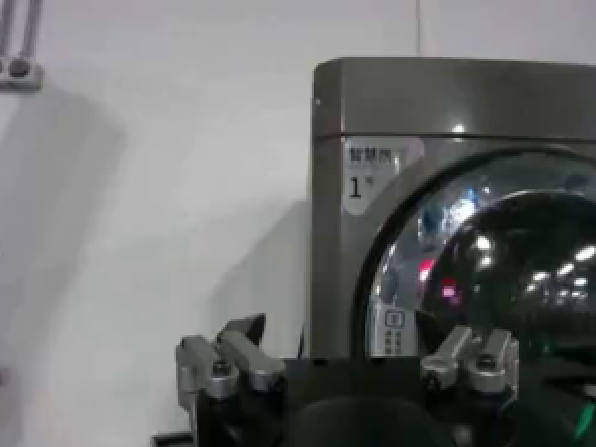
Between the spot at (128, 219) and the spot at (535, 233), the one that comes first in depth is the spot at (535, 233).
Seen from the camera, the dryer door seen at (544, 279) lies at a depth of 24.1 inches.
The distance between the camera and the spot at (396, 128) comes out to 24.4 inches.
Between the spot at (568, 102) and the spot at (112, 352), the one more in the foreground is the spot at (568, 102).
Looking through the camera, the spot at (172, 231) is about 55.7 inches away.
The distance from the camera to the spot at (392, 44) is 63.3 inches.
